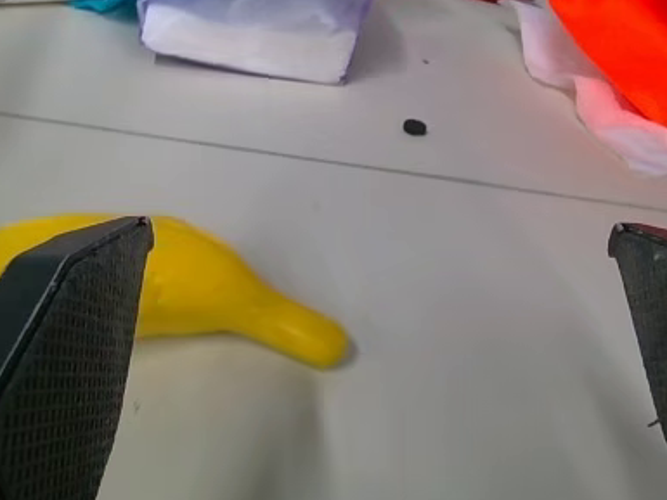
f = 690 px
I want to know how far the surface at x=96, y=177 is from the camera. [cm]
23.0cm

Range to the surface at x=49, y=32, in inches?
12.2in

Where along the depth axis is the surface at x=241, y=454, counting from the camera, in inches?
6.0in

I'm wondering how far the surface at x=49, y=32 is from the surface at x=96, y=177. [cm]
12.3cm

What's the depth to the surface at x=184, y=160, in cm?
24.7cm

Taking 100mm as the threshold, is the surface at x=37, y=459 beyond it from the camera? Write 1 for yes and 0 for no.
0

